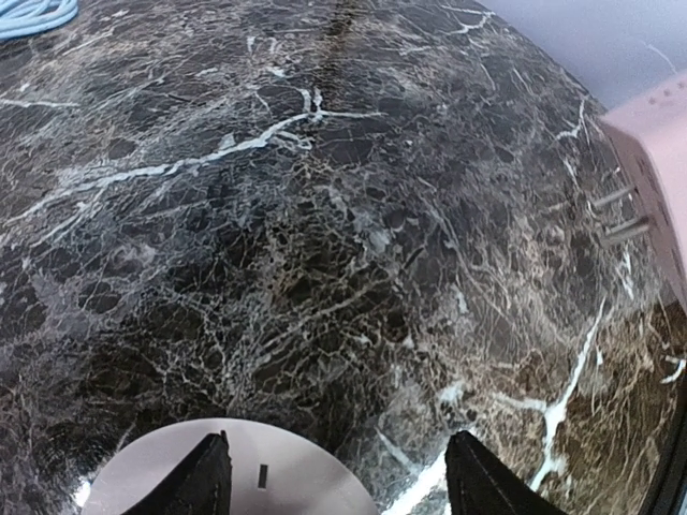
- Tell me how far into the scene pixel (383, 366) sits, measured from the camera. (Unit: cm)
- around 15.1 centimetres
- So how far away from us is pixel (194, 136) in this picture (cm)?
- around 18.3 centimetres
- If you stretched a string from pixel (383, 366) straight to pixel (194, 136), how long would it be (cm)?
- around 15.1 centimetres
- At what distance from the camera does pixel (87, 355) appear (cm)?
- around 12.2 centimetres
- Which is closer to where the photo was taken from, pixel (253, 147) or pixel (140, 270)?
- pixel (140, 270)
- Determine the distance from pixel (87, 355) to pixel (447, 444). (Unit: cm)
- around 15.5 centimetres
